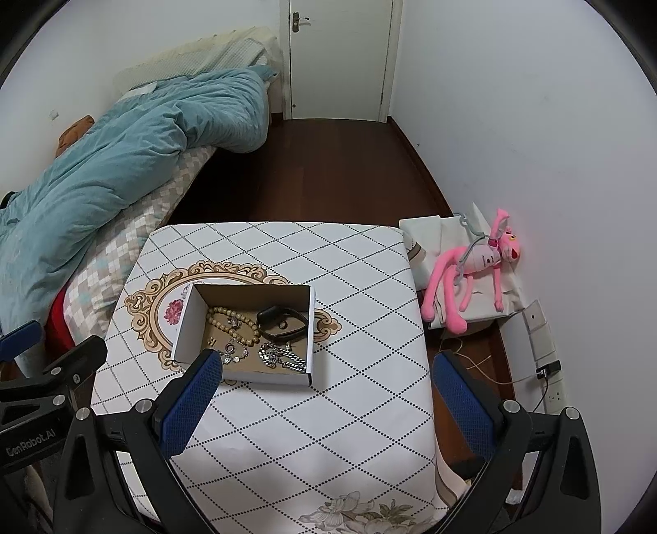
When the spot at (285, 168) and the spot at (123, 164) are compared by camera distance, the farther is the spot at (285, 168).
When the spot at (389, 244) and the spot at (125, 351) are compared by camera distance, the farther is the spot at (389, 244).
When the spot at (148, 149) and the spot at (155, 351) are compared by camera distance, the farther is the spot at (148, 149).
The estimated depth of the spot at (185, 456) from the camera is 24.7 centimeters.
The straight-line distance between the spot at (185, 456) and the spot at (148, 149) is 66.0 centimeters.
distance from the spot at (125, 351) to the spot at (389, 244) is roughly 53.1 centimeters
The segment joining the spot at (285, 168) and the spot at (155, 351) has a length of 134.8 centimeters.
